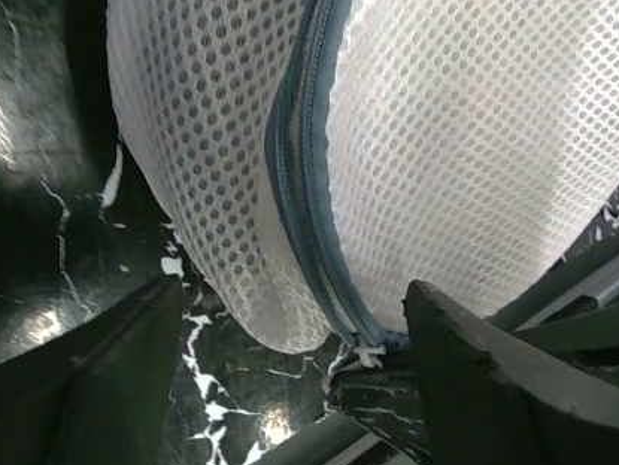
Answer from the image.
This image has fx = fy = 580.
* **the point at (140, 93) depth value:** 5.9 inches.
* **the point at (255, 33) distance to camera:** 5.3 inches.
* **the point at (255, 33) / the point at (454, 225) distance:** 3.3 inches.
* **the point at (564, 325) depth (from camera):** 5.9 inches.
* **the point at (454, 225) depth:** 6.9 inches.
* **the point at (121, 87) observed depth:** 6.0 inches.
